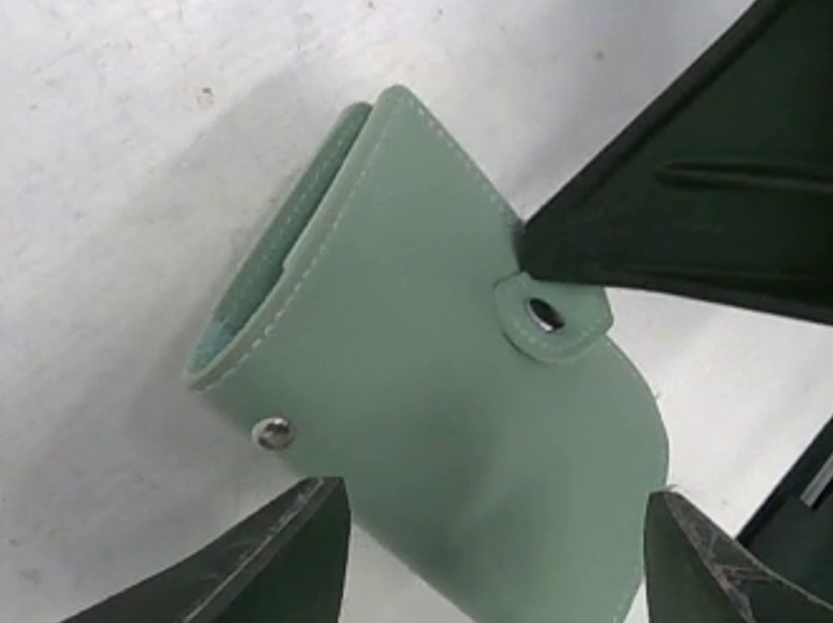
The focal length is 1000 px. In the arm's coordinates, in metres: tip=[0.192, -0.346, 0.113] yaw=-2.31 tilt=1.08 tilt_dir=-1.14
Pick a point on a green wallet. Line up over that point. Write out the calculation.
Green wallet: pixel (382, 346)
Spot straight below the gripper: (407, 500)
Gap right in the image ~ -0.006 m
Gap up in the image ~ 0.026 m
Image right, in the arm's axes = (cos(yaw), sin(yaw)) = (cos(-2.31), sin(-2.31)) = (-0.674, -0.739)
Image up, in the arm's axes = (-sin(yaw), cos(yaw)) = (0.739, -0.674)
Move = gap right * image right + gap up * image up = -0.006 * (-0.674, -0.739) + 0.026 * (0.739, -0.674) = (0.023, -0.013) m
New position = tip + move = (0.192, -0.346) + (0.023, -0.013) = (0.215, -0.359) m
Length of the move = sqrt(0.023**2 + (-0.013)**2) = 0.026 m
Lined up before moving (within 0.02 m)? 0.026 >= 0.02, so no
